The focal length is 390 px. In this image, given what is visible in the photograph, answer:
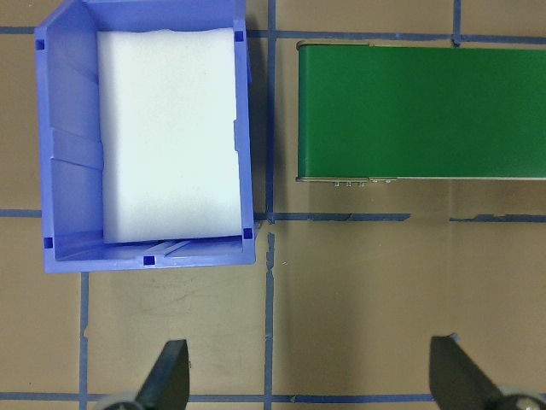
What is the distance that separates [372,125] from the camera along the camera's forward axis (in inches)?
17.17

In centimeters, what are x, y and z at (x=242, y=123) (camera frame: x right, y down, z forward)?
(-3.2, -7.9, 38.0)

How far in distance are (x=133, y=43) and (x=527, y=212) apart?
539 mm

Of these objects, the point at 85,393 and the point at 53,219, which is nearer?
the point at 53,219

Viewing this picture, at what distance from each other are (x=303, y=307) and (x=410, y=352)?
0.495 ft

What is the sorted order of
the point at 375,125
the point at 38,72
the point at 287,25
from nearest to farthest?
1. the point at 38,72
2. the point at 375,125
3. the point at 287,25

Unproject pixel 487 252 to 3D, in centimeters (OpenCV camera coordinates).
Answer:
(27.4, 6.1, 51.2)

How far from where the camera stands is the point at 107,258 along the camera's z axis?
380mm

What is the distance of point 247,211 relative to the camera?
0.377 m

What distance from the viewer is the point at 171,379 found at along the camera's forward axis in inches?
4.69

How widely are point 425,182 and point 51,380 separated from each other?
54.8 cm

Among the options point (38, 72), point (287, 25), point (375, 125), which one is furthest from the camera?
point (287, 25)

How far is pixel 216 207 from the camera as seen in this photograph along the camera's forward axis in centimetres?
47.0

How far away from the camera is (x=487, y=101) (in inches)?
17.24

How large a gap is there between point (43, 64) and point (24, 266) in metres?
0.276

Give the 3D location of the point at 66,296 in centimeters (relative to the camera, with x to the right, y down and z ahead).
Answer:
(-27.2, 11.8, 50.9)

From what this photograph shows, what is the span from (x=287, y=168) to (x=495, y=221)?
0.278m

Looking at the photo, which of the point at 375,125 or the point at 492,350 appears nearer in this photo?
the point at 375,125

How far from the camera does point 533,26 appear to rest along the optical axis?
0.511m

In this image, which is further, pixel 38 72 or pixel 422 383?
pixel 422 383

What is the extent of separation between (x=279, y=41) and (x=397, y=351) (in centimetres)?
42.9

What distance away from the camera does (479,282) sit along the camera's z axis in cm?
51.2

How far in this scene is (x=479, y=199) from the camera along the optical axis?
1.678 feet
